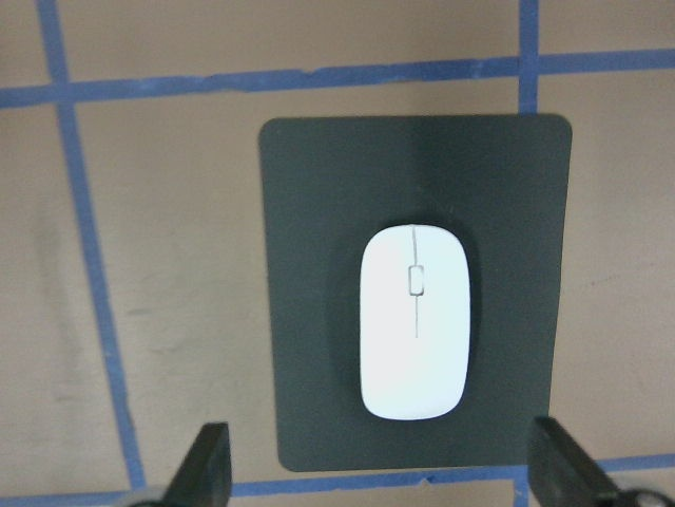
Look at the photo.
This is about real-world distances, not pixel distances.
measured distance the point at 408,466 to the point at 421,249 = 16 cm
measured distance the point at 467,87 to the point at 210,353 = 23 cm
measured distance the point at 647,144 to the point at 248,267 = 25 cm
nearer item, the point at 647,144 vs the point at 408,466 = the point at 647,144
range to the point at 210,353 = 32 cm
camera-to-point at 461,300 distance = 28 cm
